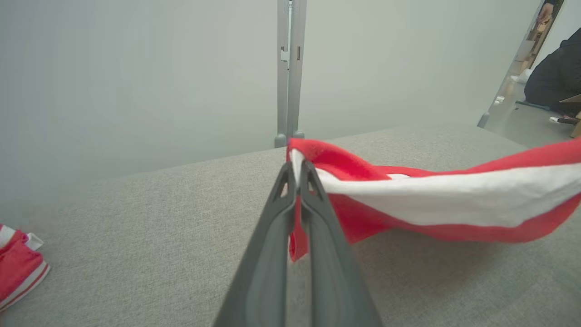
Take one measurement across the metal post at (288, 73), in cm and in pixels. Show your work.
Physical size ≈ 7.3 cm
Endpoints: (277, 73), (302, 74)
Size in pixels = √((302 - 277)² + (74 - 73)²) = 25 px
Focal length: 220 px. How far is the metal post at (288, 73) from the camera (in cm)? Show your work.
Distance from the camera = focal length · physical size / size in pixels = 220 · 7.3 / 25 = 64.2 cm
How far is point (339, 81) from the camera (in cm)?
71.0
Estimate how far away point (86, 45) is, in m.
0.44
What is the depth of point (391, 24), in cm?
67.0
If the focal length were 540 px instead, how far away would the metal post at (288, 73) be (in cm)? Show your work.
Distance from the camera = focal length · physical size / size in pixels = 540 · 7.3 / 25 = 157.7 cm
